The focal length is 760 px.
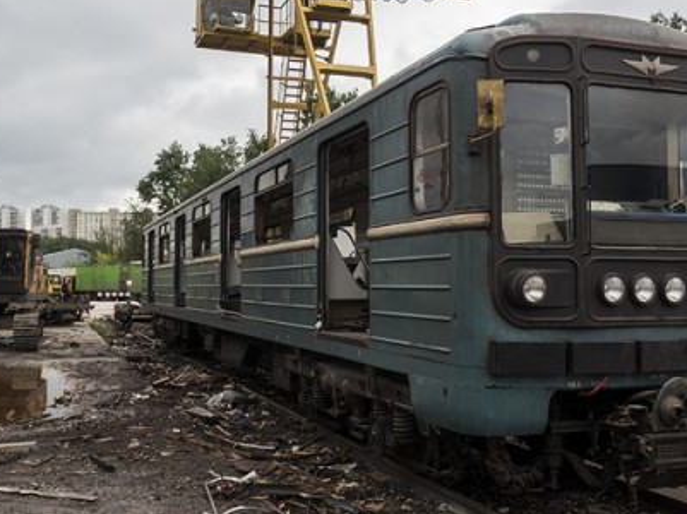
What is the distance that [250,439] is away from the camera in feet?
25.8

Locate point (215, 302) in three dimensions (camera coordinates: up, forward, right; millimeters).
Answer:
(-670, 11175, -1903)

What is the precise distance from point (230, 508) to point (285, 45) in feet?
45.3

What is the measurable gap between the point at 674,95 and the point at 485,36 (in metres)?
1.37

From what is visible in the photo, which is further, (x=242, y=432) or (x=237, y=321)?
(x=237, y=321)

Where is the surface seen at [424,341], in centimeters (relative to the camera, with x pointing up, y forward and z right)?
(-55, 503, 52)

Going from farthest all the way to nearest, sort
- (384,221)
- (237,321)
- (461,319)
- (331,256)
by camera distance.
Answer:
(237,321) > (331,256) > (384,221) > (461,319)

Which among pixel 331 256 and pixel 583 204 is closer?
pixel 583 204

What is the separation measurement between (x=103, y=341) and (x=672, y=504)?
16.9 metres

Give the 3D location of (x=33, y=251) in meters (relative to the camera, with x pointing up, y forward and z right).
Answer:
(0.15, 18.38, -7.63)

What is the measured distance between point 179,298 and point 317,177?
308 inches

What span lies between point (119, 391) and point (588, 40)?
8.52m

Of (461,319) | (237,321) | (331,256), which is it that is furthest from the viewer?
(237,321)

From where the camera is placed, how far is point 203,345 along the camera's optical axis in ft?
47.4

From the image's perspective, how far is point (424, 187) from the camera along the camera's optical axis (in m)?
5.17

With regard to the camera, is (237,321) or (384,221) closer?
(384,221)

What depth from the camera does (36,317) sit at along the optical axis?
55.9ft

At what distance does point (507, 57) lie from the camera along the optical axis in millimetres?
4735

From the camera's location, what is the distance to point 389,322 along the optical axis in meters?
5.54

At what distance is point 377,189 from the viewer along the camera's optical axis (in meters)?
5.81

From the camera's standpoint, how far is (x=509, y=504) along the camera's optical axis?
17.6 feet

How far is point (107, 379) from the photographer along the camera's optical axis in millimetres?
12450

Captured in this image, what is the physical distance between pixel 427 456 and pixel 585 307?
1.95 metres
